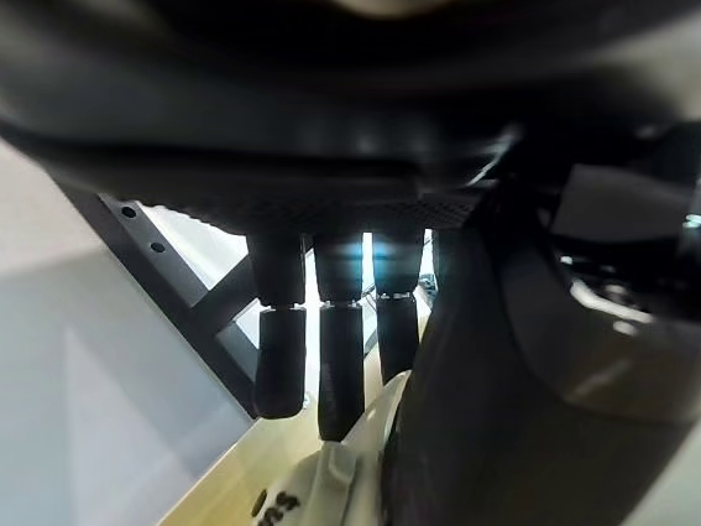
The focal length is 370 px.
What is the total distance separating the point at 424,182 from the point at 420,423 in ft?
0.154

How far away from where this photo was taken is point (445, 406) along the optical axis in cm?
6.6

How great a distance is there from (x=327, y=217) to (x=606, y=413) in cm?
5.9

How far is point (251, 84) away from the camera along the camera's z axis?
48 millimetres

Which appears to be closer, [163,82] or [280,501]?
[163,82]

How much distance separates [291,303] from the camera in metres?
0.141

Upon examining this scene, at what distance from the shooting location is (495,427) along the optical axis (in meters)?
0.058

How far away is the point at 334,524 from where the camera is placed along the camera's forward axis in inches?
3.26

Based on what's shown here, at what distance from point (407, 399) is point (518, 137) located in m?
0.057

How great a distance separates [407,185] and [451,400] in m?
0.038

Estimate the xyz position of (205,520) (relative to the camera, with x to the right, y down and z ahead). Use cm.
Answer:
(-6.2, 11.1, 16.4)

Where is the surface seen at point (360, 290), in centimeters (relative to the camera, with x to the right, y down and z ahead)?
(0.4, 1.0, 14.3)

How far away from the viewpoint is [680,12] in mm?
38

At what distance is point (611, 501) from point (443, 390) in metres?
0.029

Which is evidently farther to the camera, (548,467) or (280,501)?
(280,501)

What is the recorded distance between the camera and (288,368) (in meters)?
0.136

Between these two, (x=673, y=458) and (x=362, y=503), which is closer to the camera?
(x=673, y=458)

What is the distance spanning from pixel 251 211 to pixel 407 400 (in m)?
0.052

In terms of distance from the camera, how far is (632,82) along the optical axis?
44 mm

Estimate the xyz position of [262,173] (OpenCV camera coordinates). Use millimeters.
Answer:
(-14, -14, 61)

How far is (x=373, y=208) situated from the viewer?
2.96 inches
